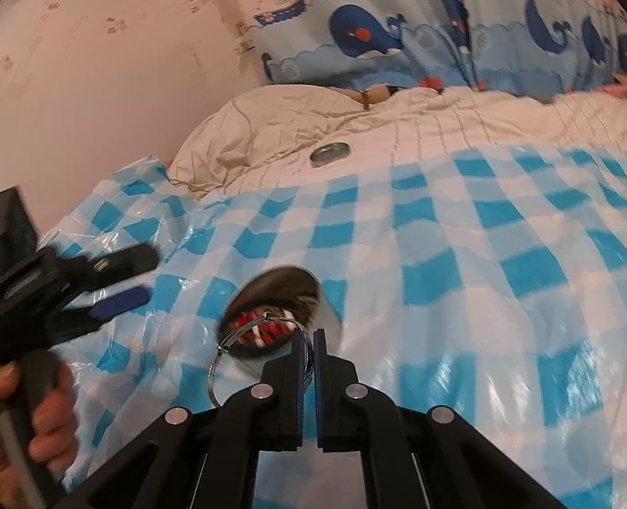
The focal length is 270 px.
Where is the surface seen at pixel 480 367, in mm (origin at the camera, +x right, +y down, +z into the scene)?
(105, 69, 137)

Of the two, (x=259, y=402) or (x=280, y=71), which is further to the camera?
(x=280, y=71)

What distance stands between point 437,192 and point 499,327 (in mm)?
220

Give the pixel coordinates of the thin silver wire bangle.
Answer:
(213, 366)

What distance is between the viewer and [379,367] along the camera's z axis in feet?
0.570

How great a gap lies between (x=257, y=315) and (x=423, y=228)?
0.188 meters

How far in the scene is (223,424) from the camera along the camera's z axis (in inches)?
2.39

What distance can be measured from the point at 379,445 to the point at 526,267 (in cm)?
22.6

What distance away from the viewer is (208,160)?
0.682 metres

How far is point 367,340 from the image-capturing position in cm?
20.4

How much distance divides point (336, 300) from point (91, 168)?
838 millimetres

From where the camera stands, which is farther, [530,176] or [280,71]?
[280,71]

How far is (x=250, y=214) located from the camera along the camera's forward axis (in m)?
0.426

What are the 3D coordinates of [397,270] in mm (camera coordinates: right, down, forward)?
(80, 14, 250)

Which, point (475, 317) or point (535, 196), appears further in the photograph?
point (535, 196)

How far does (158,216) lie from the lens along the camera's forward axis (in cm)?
44.6

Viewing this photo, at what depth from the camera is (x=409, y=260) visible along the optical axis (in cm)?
25.1

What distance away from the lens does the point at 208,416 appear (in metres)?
0.068
